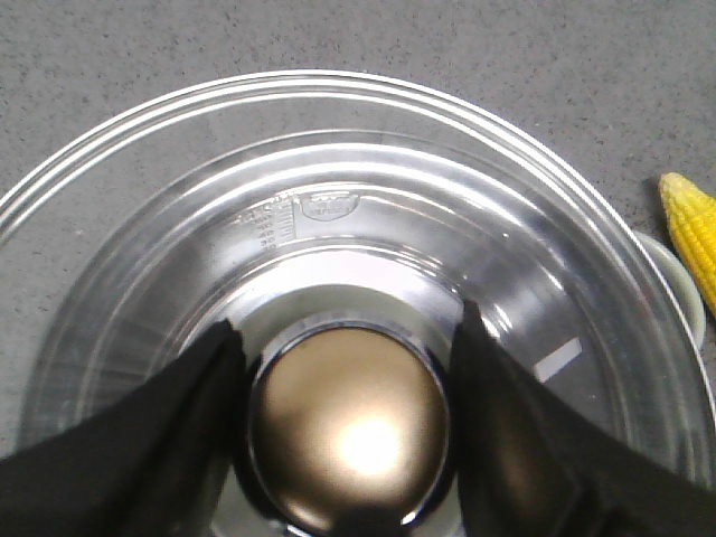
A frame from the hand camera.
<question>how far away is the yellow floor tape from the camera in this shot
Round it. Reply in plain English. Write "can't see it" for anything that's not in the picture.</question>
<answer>can't see it</answer>
<question>Point to the shiny round knob, then give the depth in mm. Write "can't see it" for anything that's not in the picture.</question>
<answer><349, 430>, 99 mm</answer>
<question>Can you tell if the point at <457, 436> is closer to the camera than the point at <130, 384>?</question>
<answer>yes</answer>
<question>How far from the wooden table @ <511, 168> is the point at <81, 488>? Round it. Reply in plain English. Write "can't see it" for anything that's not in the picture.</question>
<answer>can't see it</answer>
